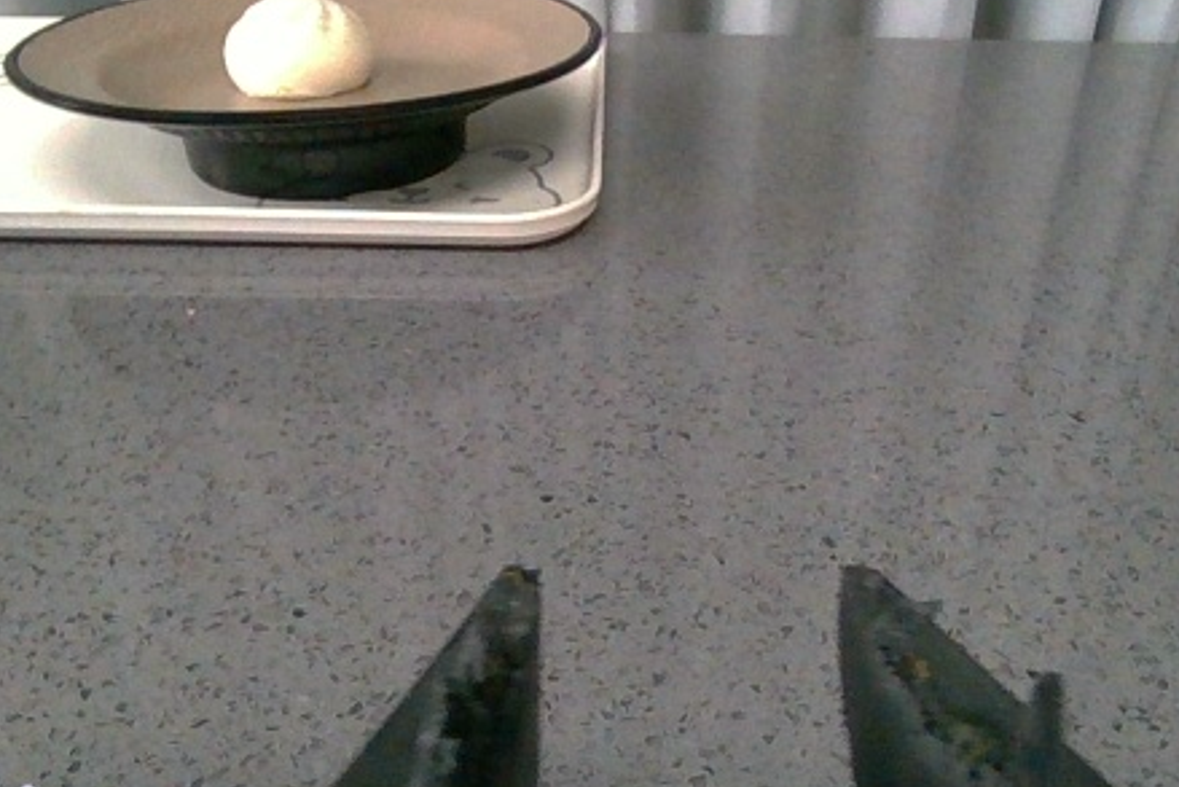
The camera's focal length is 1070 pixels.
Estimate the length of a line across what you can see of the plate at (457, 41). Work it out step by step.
Real size ≈ 17.3 cm
Opposite edges: (42, 99), (560, 76)
Size in the image = √((560 − 42)² + (99 − 76)²) = 519 px
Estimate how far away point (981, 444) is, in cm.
27.2
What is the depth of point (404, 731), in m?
0.074
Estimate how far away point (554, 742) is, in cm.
19.0
